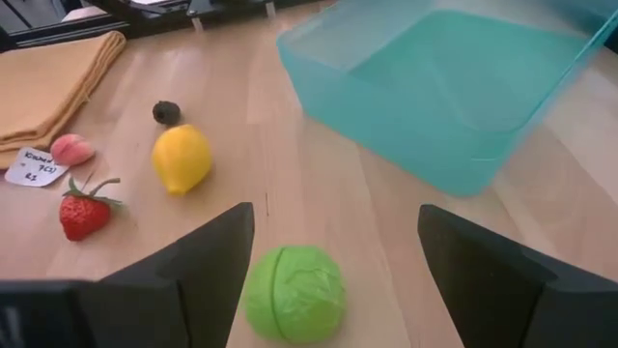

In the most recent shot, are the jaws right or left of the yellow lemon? right
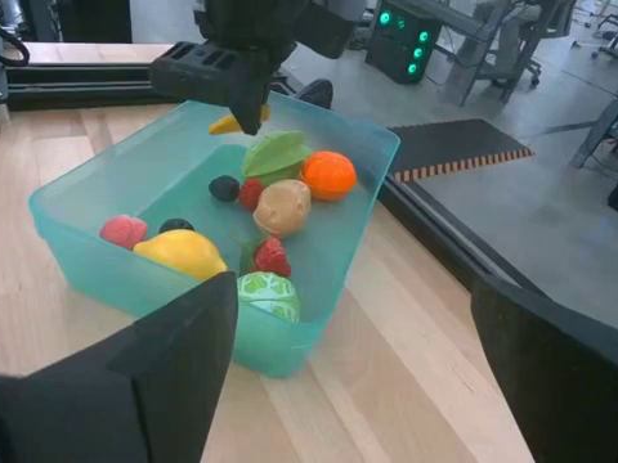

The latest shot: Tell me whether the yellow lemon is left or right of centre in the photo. left
